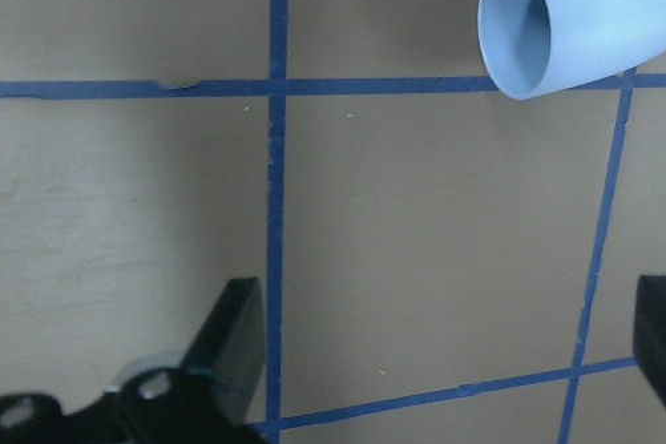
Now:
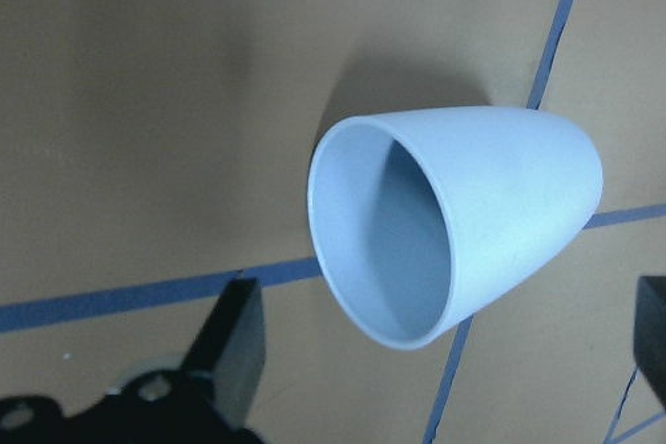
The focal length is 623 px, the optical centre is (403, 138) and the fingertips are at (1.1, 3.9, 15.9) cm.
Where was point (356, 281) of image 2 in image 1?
[508, 69]
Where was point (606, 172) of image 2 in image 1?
out of view
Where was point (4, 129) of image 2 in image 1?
out of view
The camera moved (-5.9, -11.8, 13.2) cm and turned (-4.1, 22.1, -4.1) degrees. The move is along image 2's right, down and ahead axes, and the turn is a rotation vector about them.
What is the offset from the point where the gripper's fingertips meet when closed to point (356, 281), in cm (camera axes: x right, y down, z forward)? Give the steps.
In image 1: (508, 69)
Lens distortion: small
Corrected for the turn = (508, 69) rotated by (4.1, -22.1, 4.1) degrees = (271, 21)
Shift in y = 21 − 281 = -260 px
Pixels from centre = 21 − 138 = -117 px
Depth = (focal length × move down − pixels from centre × move ahead) / shift = (623 × (-11.8) − (-117) × 13.2) / (-260) = (-7351.4 − (-1544.4)) / (-260) = -5807 / (-260) = 22.3 cm
Right of the camera = (x − centre x) × depth / focal length = (356 − 403) × 22.3 / 623 = -1.7 cm
Down from the camera = (y − centre y) × depth / focal length = (281 − 138) × 22.3 / 623 = 5.1 cm
From the fingertips = (right, down, depth) − fingertips = (-1.7, 5.1, 22.3) − (1.1, 3.9, 15.9) = (-2.8, 1.2, 6.4) cm
Is that point where the fingertips would close? no
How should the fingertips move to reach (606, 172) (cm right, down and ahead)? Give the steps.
In image 1: out of view, so can't triangulate
Estimated depth ≈ 36.6 cm
Right of the camera = (x − centre x) × depth / focal length = (606 − 403) × 36.6 / 623 = 11.9 cm
Down from the camera = (y − centre y) × depth / focal length = (172 − 138) × 36.6 / 623 = 2.0 cm
From the fingertips = (right, down, depth) − fingertips = (11.9, 2.0, 36.6) − (1.1, 3.9, 15.9) = (10.8, -1.9, 20.7) cm
Is that point where the fingertips would close? no
